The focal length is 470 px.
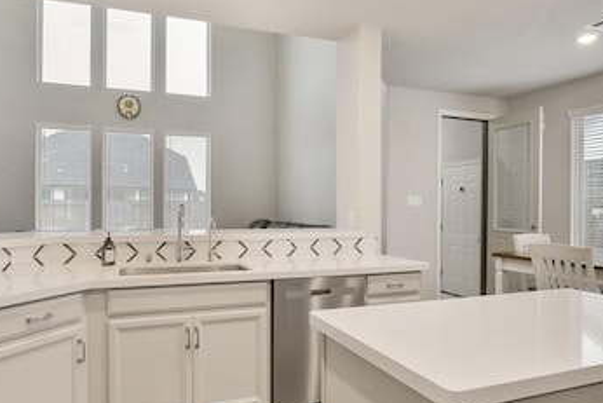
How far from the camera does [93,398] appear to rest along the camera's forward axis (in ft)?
7.20

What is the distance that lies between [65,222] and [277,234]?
4908 mm

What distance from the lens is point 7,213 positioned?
6.43 meters

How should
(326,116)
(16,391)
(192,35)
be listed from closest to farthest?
(16,391), (326,116), (192,35)

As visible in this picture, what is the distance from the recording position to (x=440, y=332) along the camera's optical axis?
1.21 m

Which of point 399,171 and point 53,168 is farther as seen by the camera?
point 53,168

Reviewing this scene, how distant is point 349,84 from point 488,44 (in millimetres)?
1294

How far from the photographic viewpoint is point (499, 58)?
14.0 ft

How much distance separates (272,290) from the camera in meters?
2.54

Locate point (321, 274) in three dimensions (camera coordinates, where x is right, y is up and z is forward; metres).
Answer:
(0.10, -0.41, 2.62)

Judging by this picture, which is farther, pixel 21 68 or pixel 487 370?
pixel 21 68

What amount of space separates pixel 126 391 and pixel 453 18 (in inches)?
123

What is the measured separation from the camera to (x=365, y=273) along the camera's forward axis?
108 inches

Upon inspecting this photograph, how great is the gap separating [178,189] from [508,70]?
496 cm

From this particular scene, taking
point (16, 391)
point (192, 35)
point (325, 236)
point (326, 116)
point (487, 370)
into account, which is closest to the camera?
point (487, 370)

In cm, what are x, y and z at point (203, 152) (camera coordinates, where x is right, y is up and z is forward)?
(-165, 81, 760)

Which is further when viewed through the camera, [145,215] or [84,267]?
[145,215]

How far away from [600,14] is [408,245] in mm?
2725

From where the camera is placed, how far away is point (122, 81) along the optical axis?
283 inches

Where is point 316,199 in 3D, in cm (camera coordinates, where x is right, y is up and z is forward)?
(19, 3, 651)

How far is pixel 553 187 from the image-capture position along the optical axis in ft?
17.3

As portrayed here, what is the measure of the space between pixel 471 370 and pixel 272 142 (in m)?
7.26

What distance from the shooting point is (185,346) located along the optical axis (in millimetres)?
2342
